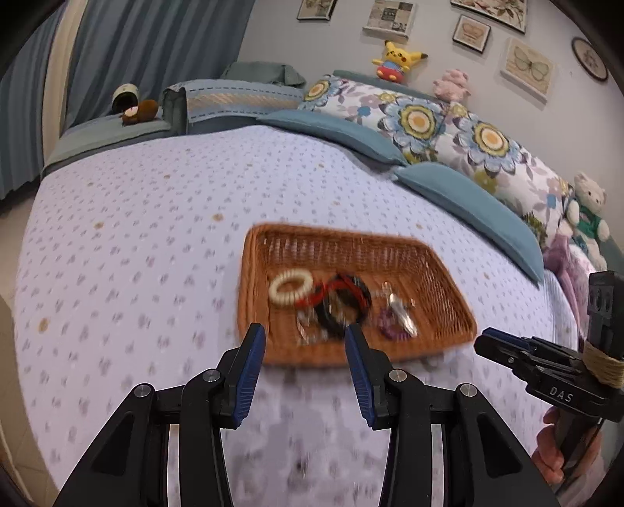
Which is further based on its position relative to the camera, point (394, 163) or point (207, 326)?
point (394, 163)

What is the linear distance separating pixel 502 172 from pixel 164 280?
105.9cm

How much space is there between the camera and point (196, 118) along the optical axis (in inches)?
30.52

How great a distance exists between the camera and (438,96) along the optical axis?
32.14 inches

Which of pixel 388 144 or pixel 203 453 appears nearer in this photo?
pixel 203 453

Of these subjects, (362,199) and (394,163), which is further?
(394,163)

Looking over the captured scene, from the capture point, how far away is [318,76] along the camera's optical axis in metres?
1.245

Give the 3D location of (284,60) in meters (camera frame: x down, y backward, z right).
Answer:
(-1.565, -1.320, -0.172)

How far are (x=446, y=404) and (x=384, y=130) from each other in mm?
1037

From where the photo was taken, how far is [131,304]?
0.225 meters

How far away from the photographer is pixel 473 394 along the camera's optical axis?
6.0 cm

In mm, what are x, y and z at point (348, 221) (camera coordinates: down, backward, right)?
(-93, -486, 85)

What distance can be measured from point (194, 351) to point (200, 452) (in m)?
0.197

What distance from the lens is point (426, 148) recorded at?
83.1cm

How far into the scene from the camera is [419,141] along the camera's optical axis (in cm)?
82.8

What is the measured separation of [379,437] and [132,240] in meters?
0.416

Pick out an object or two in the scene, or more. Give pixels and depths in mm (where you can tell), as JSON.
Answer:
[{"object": "cream ring", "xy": [291, 288]}, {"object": "basket", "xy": [445, 328], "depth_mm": 291}]

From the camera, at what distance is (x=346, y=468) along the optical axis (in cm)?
15.9
